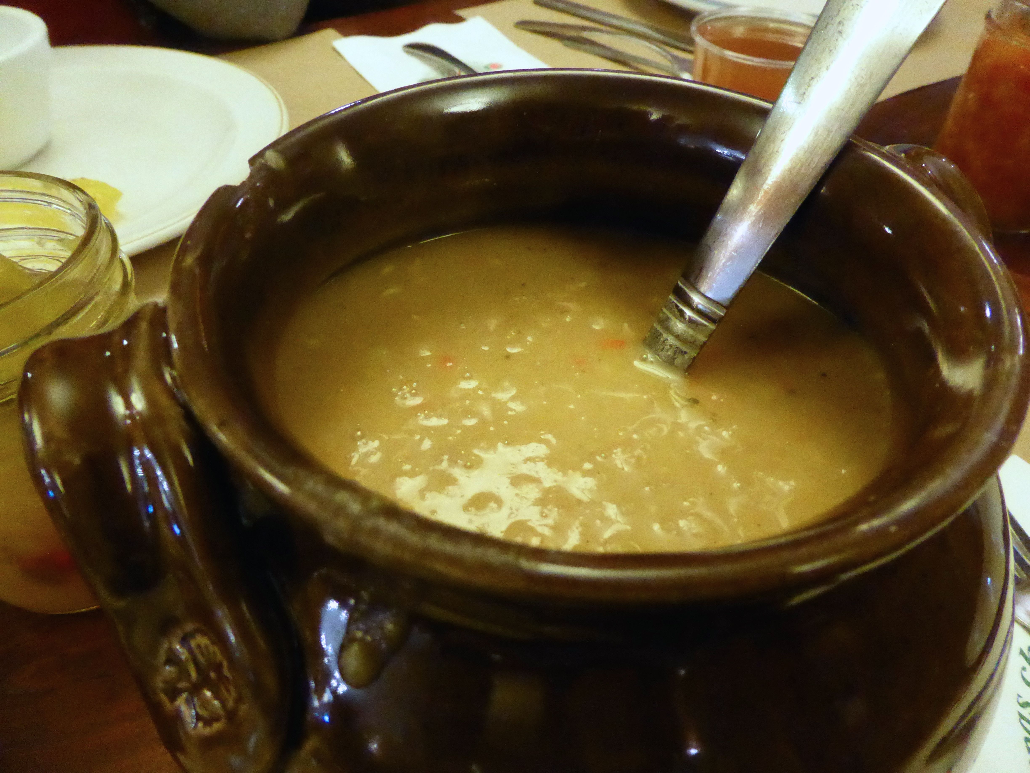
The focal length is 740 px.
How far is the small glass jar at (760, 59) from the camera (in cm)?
39.5
